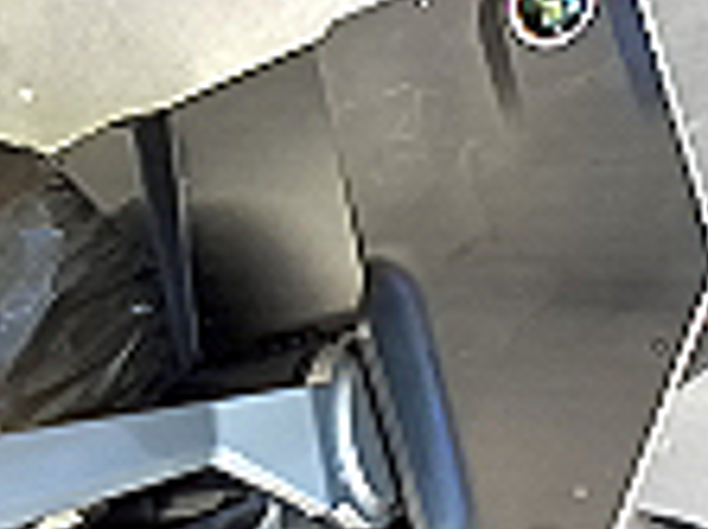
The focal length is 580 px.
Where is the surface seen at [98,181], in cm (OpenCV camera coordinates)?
(-23.9, -7.8, 55.3)

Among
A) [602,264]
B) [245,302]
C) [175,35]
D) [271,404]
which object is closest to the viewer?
[271,404]

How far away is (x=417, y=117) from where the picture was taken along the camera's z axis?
41.9cm

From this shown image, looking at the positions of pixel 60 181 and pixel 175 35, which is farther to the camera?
pixel 175 35

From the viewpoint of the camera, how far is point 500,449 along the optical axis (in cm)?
38.6

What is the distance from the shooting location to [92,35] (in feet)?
2.805

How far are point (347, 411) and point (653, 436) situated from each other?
0.625 feet

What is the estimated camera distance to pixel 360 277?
1.542 feet

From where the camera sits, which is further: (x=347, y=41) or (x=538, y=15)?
(x=347, y=41)

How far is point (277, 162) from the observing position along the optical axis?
20.55 inches

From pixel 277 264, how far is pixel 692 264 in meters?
0.322

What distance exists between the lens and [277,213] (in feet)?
1.695

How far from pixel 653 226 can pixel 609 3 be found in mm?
146

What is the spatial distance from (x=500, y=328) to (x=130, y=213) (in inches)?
13.75

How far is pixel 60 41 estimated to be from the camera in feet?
2.874

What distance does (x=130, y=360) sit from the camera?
1.376 feet

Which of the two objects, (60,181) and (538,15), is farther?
(60,181)

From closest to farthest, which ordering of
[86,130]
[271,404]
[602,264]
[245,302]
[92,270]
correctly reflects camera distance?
[271,404] < [602,264] < [92,270] < [245,302] < [86,130]

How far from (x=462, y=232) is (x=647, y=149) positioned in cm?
12.9

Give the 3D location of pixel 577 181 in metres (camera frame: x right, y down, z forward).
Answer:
(0.147, -0.055, 0.374)

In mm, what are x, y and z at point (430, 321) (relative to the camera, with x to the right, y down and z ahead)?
(55, 41, 408)

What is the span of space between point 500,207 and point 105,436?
0.908ft

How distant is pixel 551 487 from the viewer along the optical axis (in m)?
0.374
